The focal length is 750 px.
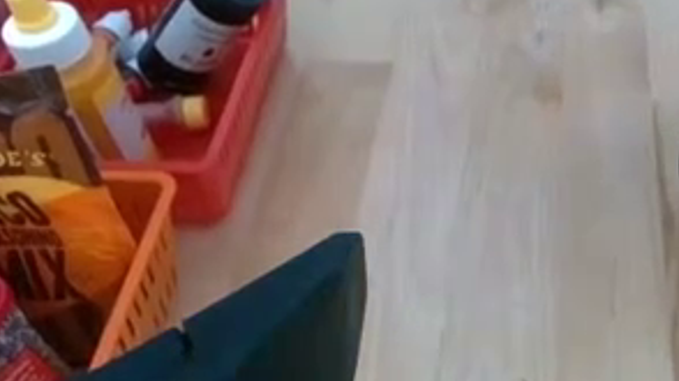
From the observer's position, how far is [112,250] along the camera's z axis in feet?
0.92

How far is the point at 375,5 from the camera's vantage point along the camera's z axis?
1.443 feet

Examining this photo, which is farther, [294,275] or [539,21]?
[539,21]

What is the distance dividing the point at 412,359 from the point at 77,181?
5.43 inches

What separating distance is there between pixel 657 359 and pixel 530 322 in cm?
5.3

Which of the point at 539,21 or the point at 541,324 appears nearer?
the point at 541,324

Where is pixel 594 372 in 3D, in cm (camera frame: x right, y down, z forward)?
(10.0, 7.2, 28.6)

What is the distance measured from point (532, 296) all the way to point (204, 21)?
7.62 inches

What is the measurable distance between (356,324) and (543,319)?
217 mm

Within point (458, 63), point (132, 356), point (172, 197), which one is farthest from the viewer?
point (458, 63)

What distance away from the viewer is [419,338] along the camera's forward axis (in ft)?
1.01

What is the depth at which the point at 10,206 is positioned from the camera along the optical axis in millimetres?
269

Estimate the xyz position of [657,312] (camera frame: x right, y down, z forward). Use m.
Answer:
(0.131, 0.052, 0.296)

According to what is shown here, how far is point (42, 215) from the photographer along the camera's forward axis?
0.885 feet

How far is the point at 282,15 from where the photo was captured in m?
0.39

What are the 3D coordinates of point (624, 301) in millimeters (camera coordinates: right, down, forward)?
(119, 47, 301)

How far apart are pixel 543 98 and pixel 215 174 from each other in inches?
6.69

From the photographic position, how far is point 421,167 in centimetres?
36.1

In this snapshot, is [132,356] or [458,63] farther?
[458,63]

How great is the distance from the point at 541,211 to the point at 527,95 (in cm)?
7.4

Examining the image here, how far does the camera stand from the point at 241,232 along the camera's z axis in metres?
0.35

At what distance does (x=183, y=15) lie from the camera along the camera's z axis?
0.36m

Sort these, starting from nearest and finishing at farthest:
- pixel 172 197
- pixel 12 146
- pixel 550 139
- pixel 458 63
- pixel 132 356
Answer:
pixel 132 356 < pixel 12 146 < pixel 172 197 < pixel 550 139 < pixel 458 63
